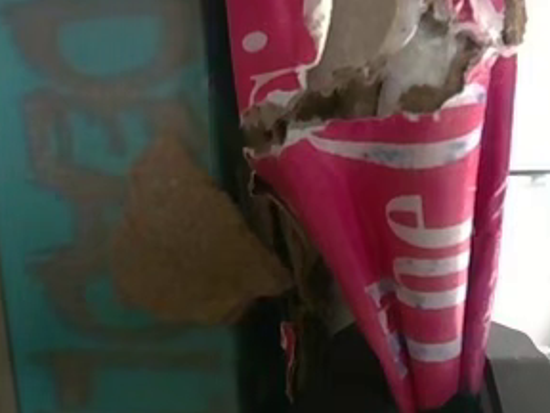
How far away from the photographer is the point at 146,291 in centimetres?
9.8

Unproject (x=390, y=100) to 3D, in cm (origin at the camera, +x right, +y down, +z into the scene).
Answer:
(1.0, -0.9, 6.4)

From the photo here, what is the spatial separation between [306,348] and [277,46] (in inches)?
1.51

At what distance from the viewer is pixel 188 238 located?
0.096 meters

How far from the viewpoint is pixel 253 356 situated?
3.80 inches

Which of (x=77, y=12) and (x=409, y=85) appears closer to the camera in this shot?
(x=409, y=85)

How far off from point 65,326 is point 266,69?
4.8cm

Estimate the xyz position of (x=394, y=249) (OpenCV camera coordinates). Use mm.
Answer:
(11, 4, 67)

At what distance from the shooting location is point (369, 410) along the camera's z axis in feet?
0.224

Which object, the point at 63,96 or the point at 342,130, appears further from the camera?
the point at 63,96

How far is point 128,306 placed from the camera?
0.323ft

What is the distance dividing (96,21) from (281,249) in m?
0.037

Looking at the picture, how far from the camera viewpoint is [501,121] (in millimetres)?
68

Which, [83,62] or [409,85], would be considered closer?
[409,85]

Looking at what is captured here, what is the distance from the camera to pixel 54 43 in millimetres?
101

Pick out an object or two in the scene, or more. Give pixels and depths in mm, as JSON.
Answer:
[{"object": "pink cover", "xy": [390, 230], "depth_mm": 67}]

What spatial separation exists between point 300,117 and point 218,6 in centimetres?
3.2

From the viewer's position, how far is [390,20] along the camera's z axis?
0.065 m
